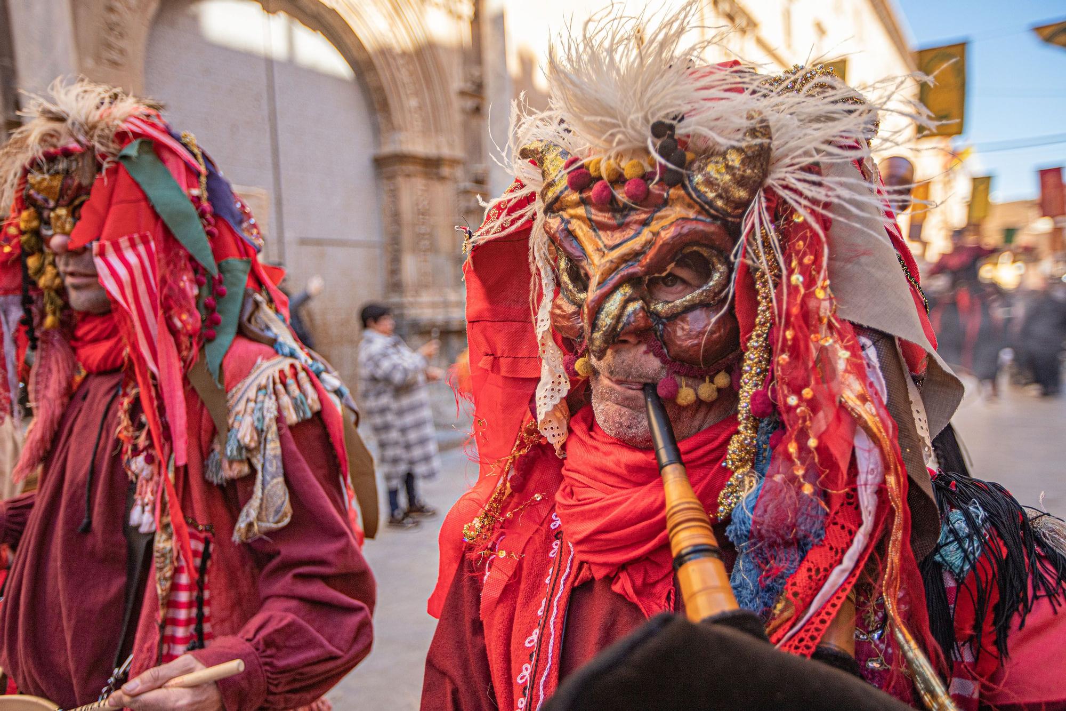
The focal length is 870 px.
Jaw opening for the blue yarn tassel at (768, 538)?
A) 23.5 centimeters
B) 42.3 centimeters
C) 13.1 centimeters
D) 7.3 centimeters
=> D
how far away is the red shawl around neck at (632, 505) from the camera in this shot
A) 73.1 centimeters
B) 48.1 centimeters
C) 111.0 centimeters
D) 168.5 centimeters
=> A
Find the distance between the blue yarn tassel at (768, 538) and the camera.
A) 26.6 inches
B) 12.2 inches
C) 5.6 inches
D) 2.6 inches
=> A
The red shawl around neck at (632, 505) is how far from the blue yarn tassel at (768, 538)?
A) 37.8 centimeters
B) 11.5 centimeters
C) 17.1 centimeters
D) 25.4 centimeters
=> B
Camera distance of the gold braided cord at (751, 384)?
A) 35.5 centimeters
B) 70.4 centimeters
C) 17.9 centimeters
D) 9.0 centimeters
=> B
